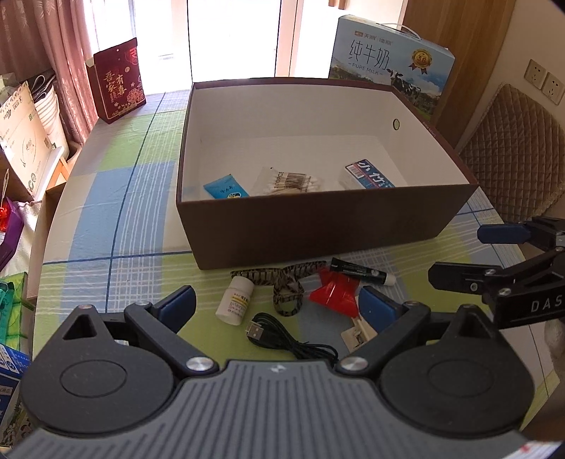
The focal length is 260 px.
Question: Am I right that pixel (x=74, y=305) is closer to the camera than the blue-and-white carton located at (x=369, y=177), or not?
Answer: Yep.

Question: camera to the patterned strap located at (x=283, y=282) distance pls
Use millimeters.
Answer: 286

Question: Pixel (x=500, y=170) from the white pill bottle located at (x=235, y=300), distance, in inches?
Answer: 37.4

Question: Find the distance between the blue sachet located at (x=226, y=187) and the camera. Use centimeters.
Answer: 35.6

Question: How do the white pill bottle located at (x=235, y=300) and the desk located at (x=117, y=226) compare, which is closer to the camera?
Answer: white pill bottle

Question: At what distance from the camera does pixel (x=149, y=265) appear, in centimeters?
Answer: 28.7

